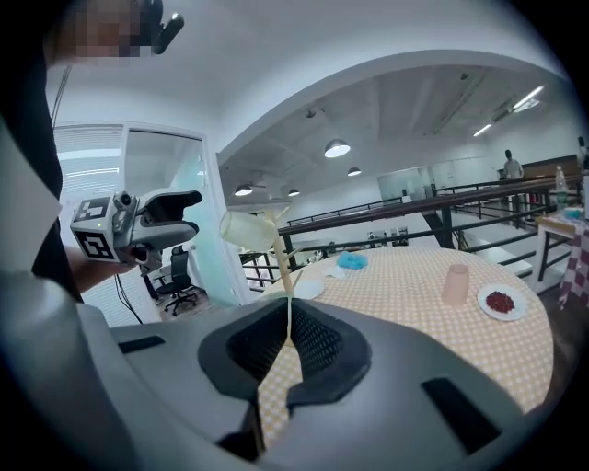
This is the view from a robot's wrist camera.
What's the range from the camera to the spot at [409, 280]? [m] roughly 0.400 m
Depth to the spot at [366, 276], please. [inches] roughly 21.0 in
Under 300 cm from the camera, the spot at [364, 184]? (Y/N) N
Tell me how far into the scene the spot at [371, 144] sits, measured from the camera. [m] roughly 4.896 m
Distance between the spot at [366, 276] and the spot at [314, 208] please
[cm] roughly 706.3 cm
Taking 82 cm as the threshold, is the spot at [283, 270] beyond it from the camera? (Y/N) N
